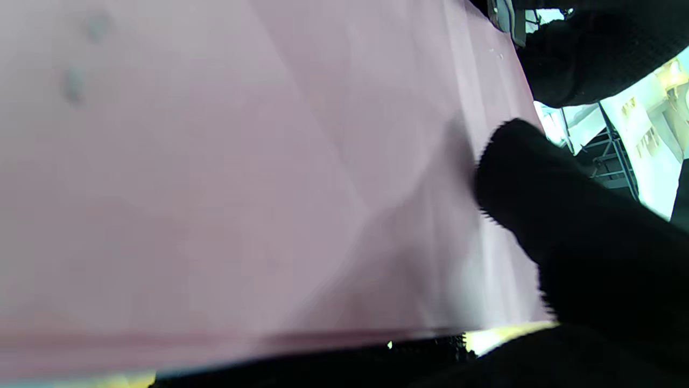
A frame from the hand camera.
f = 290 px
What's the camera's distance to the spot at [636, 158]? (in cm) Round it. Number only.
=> 130
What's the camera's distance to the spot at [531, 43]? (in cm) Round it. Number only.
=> 17
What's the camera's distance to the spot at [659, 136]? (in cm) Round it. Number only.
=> 161
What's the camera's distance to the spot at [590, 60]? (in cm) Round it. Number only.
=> 16
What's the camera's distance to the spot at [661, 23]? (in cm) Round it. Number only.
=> 14
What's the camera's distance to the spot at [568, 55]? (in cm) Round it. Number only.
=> 16
